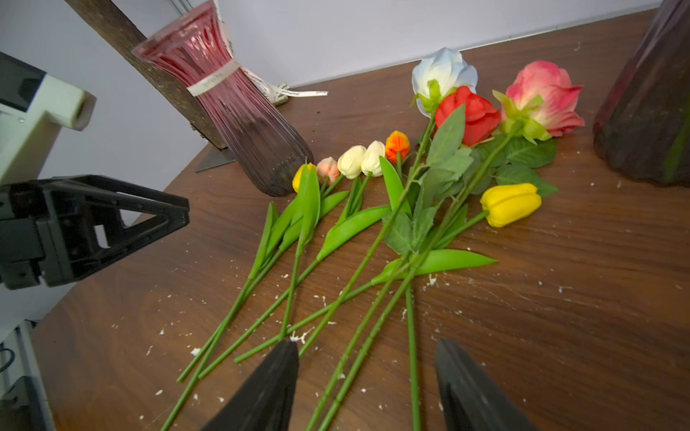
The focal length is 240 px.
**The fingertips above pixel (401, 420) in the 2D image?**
Yes.

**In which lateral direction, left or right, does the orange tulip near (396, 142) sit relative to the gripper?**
Hmm, right.

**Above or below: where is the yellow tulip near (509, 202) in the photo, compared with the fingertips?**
In the photo, the yellow tulip near (509, 202) is above the fingertips.

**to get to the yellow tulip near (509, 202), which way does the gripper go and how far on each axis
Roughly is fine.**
Head 0.13 m right, 0.01 m up and 0.13 m forward.

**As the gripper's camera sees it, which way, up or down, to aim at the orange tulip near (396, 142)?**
In the picture, up.

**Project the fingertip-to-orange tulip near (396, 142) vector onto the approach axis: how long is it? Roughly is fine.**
The orange tulip near (396, 142) is 0.25 m ahead.

